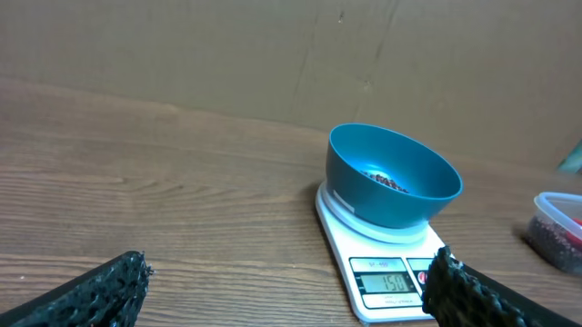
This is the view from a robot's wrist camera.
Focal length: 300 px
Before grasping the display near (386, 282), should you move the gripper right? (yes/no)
yes

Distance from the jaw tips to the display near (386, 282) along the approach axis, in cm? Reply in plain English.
Measured along the approach axis, the fingertips are short of the display near (386, 282) by 14.7 cm.

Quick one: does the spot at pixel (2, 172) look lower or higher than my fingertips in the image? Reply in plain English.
The spot at pixel (2, 172) is higher in the image.

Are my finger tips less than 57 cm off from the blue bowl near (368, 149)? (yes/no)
yes

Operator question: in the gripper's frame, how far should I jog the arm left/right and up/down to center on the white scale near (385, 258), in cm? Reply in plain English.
The alignment correction needed for the white scale near (385, 258) in the gripper's own frame is 10.3 cm to the right and 16.3 cm down.

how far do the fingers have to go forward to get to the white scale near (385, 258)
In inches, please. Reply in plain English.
Along where the gripper points, the separation between its tips and the white scale near (385, 258) is 6.9 in.

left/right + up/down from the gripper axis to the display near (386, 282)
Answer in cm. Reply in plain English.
The alignment correction needed for the display near (386, 282) in the tool frame is 9.8 cm to the right and 17.0 cm down.

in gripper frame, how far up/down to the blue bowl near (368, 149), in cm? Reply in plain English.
The up/down offset of the blue bowl near (368, 149) from the tool axis, in the gripper's own frame, is 10.1 cm down.

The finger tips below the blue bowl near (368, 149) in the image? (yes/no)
Yes.

